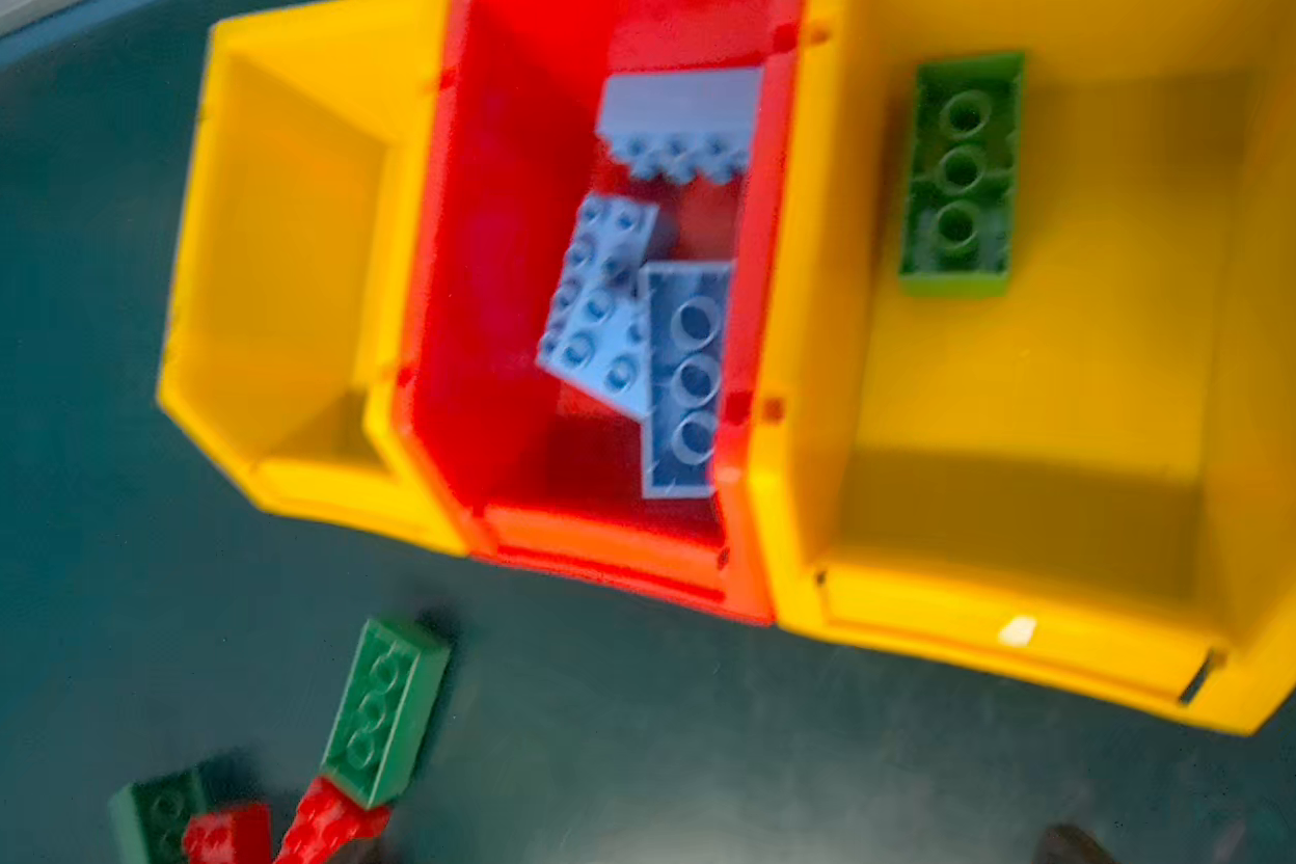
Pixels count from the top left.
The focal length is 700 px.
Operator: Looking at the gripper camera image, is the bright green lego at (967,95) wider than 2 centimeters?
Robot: Yes.
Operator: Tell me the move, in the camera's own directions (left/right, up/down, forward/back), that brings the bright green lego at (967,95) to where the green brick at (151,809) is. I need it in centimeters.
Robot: left by 34.0, down by 25.4 and forward by 13.6
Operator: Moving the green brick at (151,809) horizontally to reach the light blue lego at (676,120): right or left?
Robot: right
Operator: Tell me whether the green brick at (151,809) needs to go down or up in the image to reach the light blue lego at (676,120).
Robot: up
